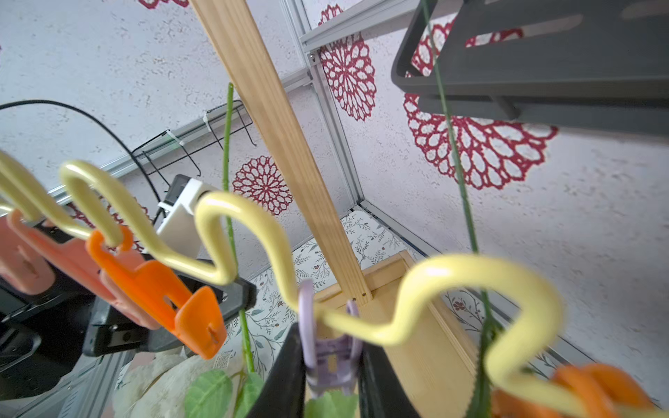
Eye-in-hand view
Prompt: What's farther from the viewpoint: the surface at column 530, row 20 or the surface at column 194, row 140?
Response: the surface at column 194, row 140

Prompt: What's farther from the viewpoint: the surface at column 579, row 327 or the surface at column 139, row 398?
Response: the surface at column 139, row 398

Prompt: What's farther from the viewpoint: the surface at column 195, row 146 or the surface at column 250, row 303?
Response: the surface at column 195, row 146

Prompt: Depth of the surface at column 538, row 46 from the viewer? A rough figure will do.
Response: 15 centimeters

